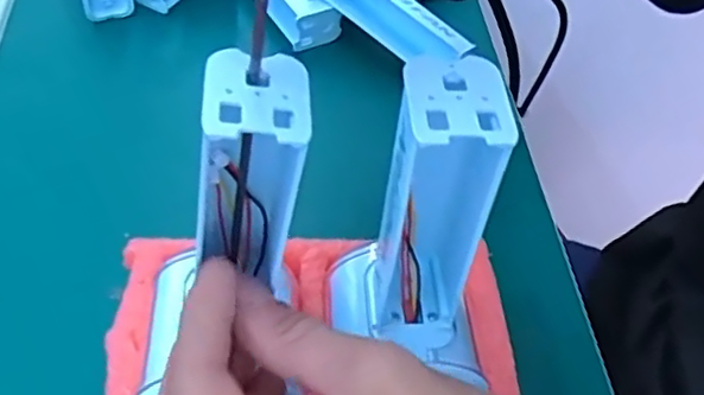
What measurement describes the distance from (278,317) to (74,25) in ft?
0.997

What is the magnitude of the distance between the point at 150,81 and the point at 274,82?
261 mm

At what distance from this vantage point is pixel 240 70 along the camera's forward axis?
182 millimetres

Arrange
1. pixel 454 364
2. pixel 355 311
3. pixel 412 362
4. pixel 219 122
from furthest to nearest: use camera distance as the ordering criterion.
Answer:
pixel 355 311 > pixel 454 364 > pixel 412 362 > pixel 219 122

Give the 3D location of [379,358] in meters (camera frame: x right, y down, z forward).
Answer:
(0.007, 0.043, 0.192)

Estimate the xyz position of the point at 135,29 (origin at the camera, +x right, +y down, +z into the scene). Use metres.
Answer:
(-0.133, -0.103, 0.446)

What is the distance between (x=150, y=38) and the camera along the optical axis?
1.458ft

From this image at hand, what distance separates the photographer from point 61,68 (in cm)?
40.5

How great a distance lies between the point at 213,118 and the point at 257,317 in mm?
63

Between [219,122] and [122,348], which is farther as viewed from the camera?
[122,348]

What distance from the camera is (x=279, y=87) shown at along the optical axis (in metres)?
0.181

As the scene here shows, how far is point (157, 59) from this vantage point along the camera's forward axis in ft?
1.423

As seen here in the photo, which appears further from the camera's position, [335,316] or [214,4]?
[214,4]

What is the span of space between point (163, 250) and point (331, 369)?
0.121 meters

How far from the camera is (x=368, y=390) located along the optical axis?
18.4 cm

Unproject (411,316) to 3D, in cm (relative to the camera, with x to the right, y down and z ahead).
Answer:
(2.0, 4.0, 24.7)

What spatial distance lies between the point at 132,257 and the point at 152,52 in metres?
0.188

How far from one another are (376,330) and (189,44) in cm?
26.8

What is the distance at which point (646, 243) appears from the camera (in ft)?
1.430

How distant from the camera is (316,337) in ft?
0.652

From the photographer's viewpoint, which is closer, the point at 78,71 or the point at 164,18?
the point at 78,71

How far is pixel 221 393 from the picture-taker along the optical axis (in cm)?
18.0

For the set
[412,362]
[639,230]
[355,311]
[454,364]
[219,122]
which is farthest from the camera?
[639,230]
